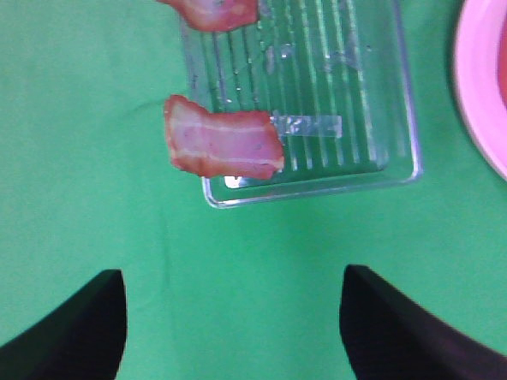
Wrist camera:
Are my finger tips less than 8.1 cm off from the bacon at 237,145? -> no
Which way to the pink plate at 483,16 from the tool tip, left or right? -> To grasp the pink plate at 483,16, the jaws have to slide right.
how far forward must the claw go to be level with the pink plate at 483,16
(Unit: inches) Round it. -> The gripper's remaining advance to be level with the pink plate at 483,16 is 8 in.
